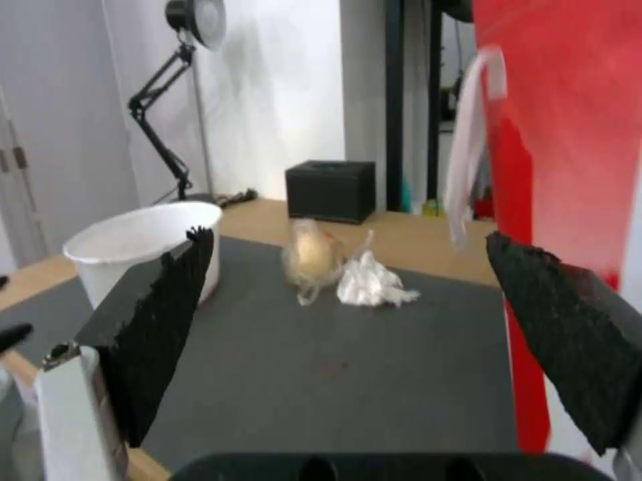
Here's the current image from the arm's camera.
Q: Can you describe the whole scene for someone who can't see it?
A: Two dark gripper fingers reach over a wooden table with a dark grey mat. A white bucket is on the left, a clear plastic-wrapped item and a crumpled white item are in the middle, and a large red and white bag-like object is on the right. A black desk lamp and a black box are at the back.
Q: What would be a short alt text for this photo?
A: Robot gripper facing a cluttered tabletop
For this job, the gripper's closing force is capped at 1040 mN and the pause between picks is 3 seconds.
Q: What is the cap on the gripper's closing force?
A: The closing force is capped at 1040 mN.
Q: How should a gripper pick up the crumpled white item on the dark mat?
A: Gently, with a light pinch
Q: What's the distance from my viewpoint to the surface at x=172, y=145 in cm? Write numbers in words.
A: one hundred eighteen centimetres
